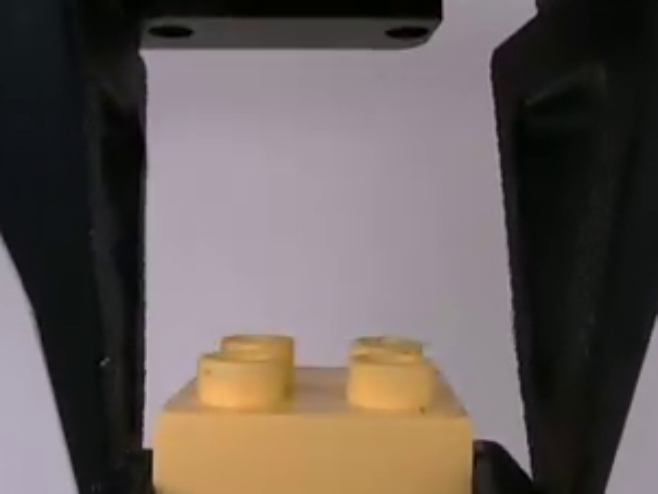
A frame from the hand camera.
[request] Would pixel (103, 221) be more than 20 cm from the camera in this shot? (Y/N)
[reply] N.
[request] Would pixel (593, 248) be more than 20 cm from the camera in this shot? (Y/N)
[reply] N.
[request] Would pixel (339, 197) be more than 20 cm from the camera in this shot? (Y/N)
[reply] Y.
